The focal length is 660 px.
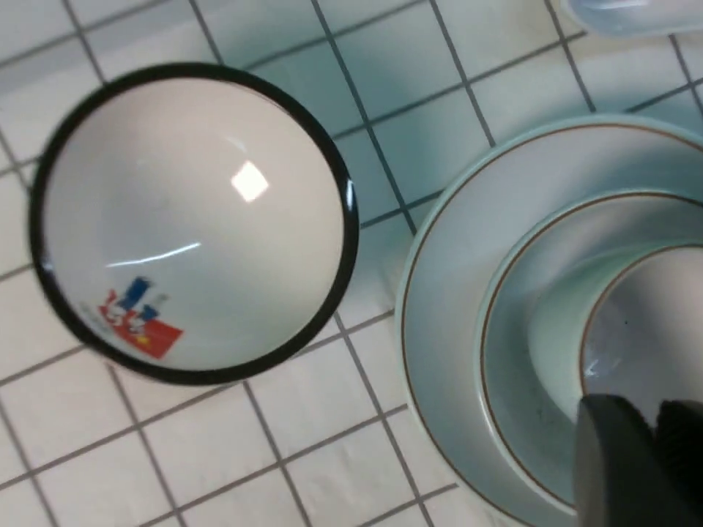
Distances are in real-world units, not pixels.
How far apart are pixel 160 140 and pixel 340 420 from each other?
13.5 cm

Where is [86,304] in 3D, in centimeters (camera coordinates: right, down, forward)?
(-9.2, 1.5, 24.0)

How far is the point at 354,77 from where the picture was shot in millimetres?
290

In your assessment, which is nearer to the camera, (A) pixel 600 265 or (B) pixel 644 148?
(A) pixel 600 265

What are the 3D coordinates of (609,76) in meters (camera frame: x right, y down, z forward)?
(0.116, -0.084, 0.292)

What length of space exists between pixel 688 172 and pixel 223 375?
0.209 metres

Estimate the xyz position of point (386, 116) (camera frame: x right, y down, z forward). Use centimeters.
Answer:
(1.5, -6.5, 29.0)

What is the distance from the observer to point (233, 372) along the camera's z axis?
234 millimetres

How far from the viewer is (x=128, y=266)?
25.8 centimetres

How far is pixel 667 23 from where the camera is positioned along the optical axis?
29.2 cm

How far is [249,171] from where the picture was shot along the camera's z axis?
0.257m

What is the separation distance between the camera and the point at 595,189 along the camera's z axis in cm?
28.0

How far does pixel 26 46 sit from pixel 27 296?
104 mm

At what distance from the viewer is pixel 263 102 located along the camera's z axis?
0.237m

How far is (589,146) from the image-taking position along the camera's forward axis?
27.4 cm

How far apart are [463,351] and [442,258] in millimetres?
40

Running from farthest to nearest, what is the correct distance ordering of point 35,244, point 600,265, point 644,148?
1. point 644,148
2. point 35,244
3. point 600,265

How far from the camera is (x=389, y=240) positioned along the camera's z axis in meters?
0.288

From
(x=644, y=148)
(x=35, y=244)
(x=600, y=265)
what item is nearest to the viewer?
(x=600, y=265)

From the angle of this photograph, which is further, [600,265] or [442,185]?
[442,185]

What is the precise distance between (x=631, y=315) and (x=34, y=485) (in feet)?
0.842

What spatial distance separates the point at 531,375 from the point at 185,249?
147 mm

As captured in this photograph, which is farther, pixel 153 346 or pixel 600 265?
pixel 153 346
